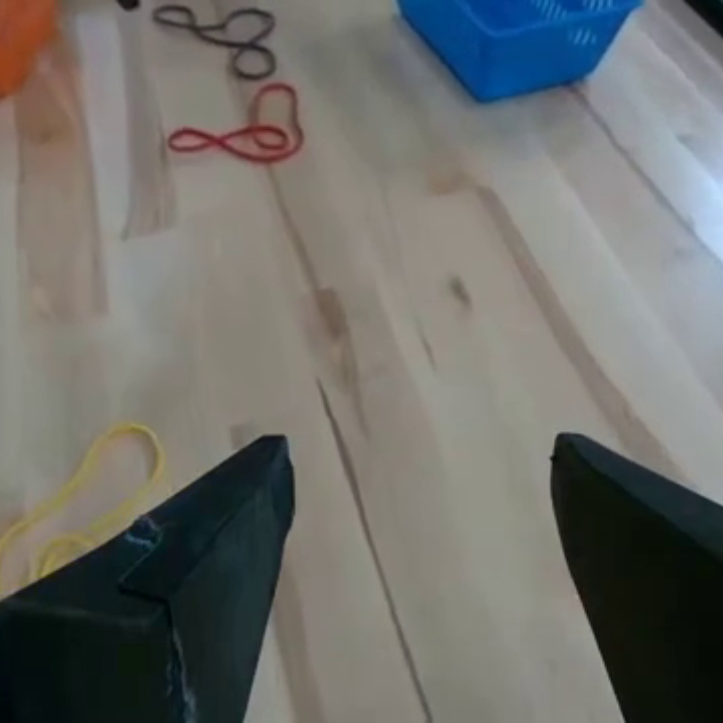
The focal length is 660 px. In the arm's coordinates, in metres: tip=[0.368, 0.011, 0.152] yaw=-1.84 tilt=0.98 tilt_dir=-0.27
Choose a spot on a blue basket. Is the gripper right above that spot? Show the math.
Blue basket: at (521, 47)
Where the gripper would land: (406, 659)
Gap right in the picture ≈ 0.076 m
Gap up in the picture ≈ 0.325 m
Picture right, in the arm's axes = (cos(yaw), sin(yaw)) = (cos(-1.84), sin(-1.84)) = (-0.266, -0.964)
Picture up, in the arm's axes = (-sin(yaw), cos(yaw)) = (0.964, -0.266)
Move = gap right · picture right + gap up · picture up = 0.076 · (-0.266, -0.964) + 0.325 · (0.964, -0.266) = (0.293, -0.160) m
Target = tip + move = (0.368, 0.011) + (0.293, -0.160) = (0.661, -0.149) m
Length of the move = √(0.293² + (-0.160)²) = 0.334 m
Lined up (within 0.02 m)? 0.334 ≥ 0.02, so no
